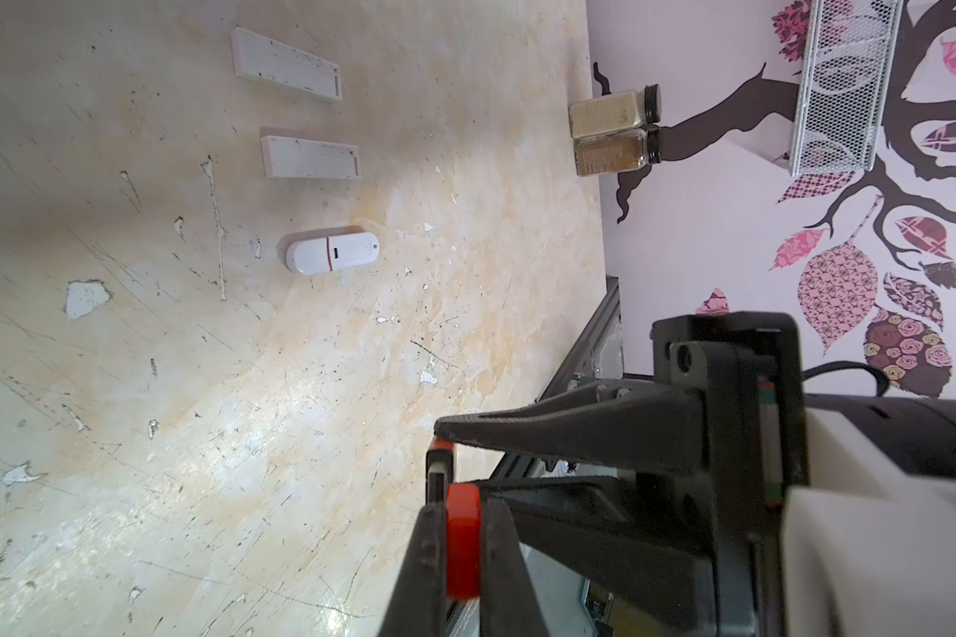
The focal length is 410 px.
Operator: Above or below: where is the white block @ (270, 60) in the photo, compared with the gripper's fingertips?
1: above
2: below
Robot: 1: above
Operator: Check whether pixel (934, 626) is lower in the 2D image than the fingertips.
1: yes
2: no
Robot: 1: yes
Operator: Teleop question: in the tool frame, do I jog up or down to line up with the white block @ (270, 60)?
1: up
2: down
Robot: 1: up
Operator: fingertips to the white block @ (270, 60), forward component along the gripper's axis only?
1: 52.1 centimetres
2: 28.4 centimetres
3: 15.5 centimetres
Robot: 3: 15.5 centimetres
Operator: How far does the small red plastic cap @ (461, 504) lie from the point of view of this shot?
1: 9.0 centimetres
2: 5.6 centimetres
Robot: 1: 9.0 centimetres
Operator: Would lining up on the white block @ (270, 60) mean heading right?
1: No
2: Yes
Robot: 1: No
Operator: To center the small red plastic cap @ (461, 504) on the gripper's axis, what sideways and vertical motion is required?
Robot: right by 0.1 centimetres, then up by 0.9 centimetres
